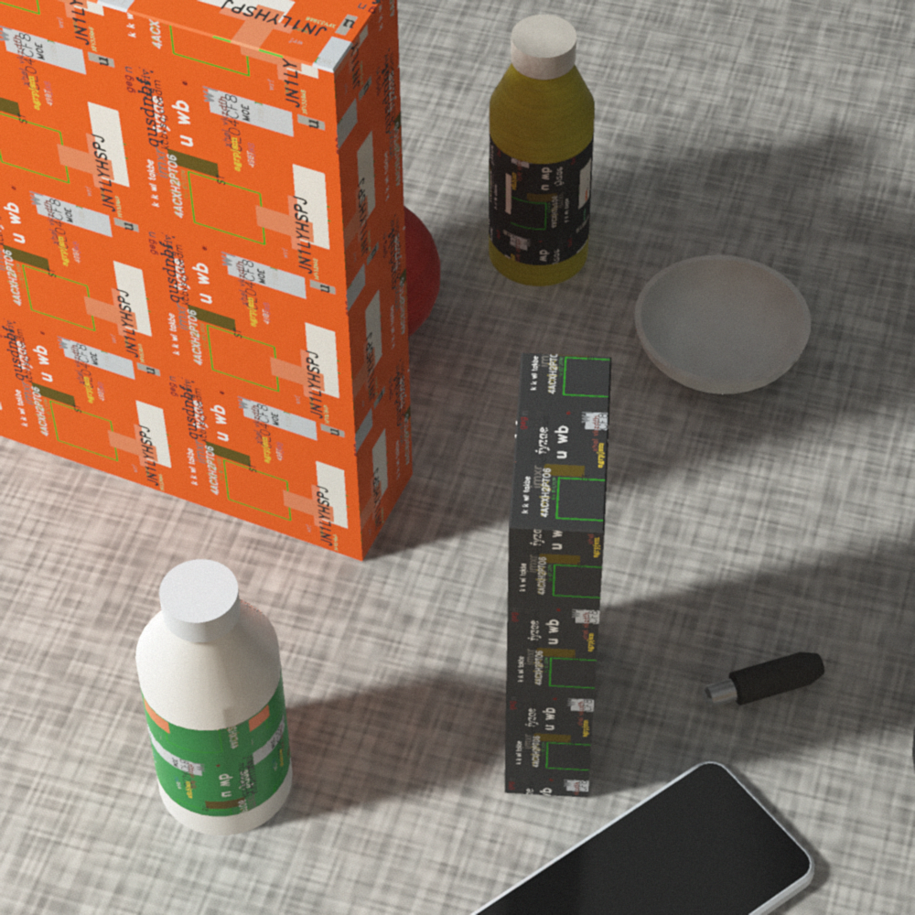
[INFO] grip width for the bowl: 8.3 centimetres
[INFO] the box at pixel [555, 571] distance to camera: 92.6 centimetres
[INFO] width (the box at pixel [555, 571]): 3.5 centimetres
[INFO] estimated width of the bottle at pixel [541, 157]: 4.9 centimetres
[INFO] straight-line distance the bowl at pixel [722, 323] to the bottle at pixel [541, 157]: 12.5 centimetres
